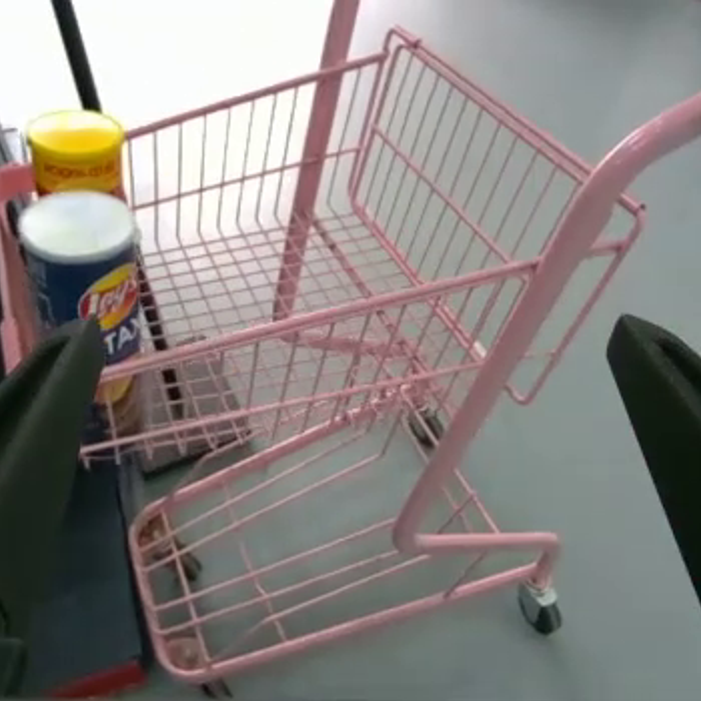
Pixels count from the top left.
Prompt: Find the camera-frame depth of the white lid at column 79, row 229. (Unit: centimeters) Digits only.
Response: 39.7

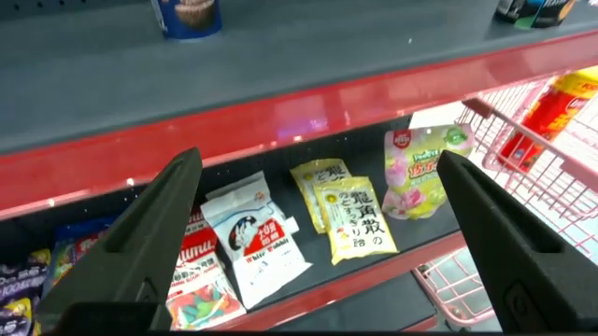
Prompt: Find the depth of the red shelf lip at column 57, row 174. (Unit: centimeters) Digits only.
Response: 21.1

